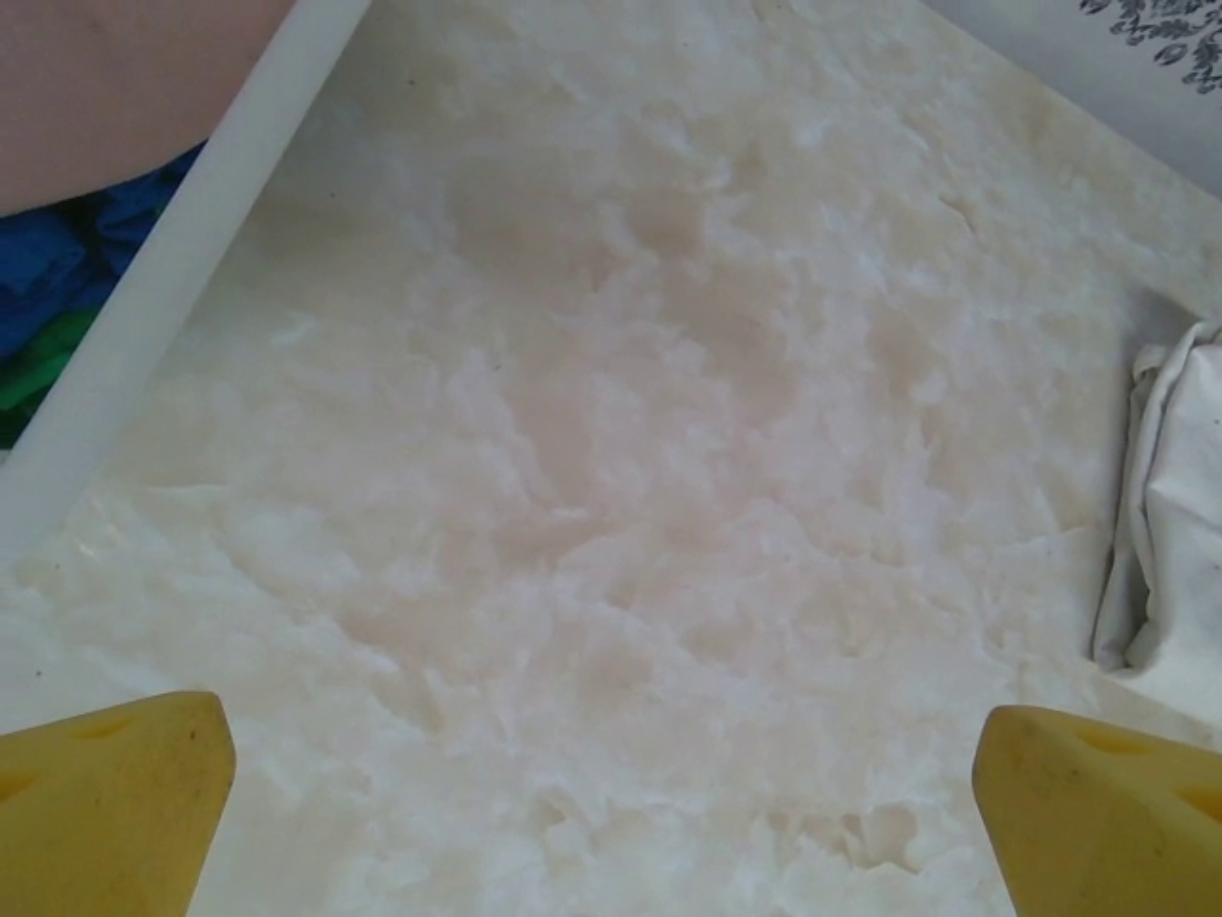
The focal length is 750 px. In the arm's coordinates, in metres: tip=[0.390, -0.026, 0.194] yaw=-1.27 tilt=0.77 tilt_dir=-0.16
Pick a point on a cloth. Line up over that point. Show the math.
Cloth: pixel (1159, 610)
Where the gripper would land: (394, 670)
Gap right in the picture ~ 0.396 m
Gap up in the picture ~ 0.027 m
Picture right, in the arm's axes = (cos(yaw), sin(yaw)) = (cos(-1.27), sin(-1.27)) = (0.296, -0.955)
Picture up, in the arm's axes = (-sin(yaw), cos(yaw)) = (0.955, 0.296)
Move = gap right * picture right + gap up * picture up = 0.396 * (0.296, -0.955) + 0.027 * (0.955, 0.296) = (0.143, -0.370) m
Goal = tip + move = (0.390, -0.026) + (0.143, -0.370) = (0.533, -0.396) m
Length of the move = sqrt(0.143**2 + (-0.370)**2) = 0.397 m
Lined up before moving (within 0.02 m)? 0.397 >= 0.02, so no
